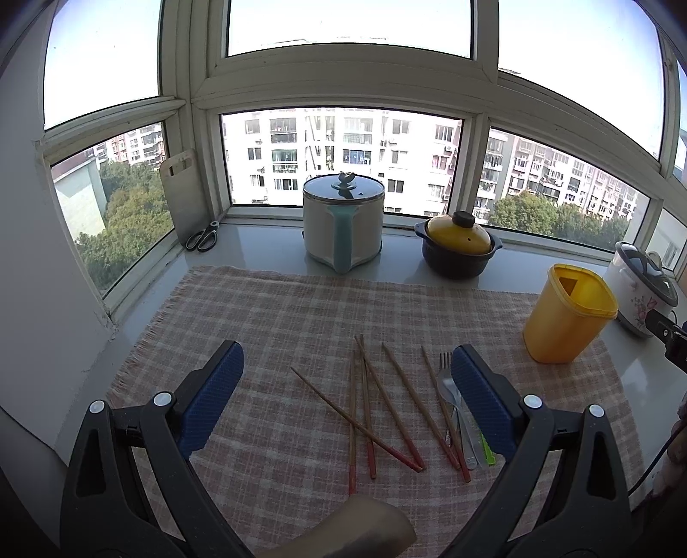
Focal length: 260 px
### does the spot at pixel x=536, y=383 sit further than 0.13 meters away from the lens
Yes.

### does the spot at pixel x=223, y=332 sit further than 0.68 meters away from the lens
No.

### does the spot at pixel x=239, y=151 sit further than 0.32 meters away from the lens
Yes.

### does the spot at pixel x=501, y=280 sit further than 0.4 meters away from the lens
Yes.

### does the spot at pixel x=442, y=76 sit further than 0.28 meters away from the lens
Yes.

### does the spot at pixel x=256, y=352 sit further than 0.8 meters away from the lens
No.

